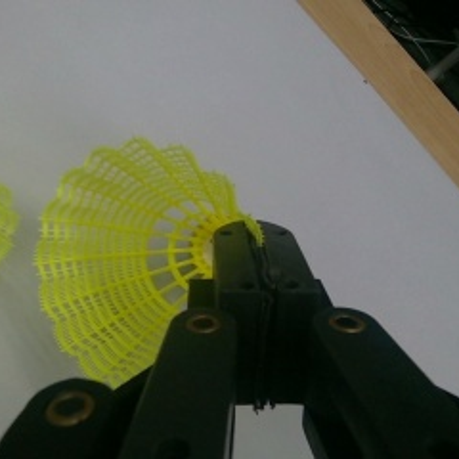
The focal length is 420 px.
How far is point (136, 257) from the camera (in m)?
0.141
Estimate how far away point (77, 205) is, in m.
0.132
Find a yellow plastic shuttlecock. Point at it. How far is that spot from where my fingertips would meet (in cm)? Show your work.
Where the fingertips would meet: pixel (246, 253), depth: about 11.2 cm
Yellow plastic shuttlecock: pixel (138, 209), depth: about 14.2 cm
Forward = object depth - fingertip depth = 14.2 - 11.2 = 3.0 cm
Right of the fingertips: about -3.4 cm
Down from the fingertips: about -1.3 cm
Straight-line distance = sqrt(forward^2 + right^2 + down^2) = sqrt(3.0^2 + (-3.4)^2 + (-1.3)^2) = 4.7 cm
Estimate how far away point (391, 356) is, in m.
0.063
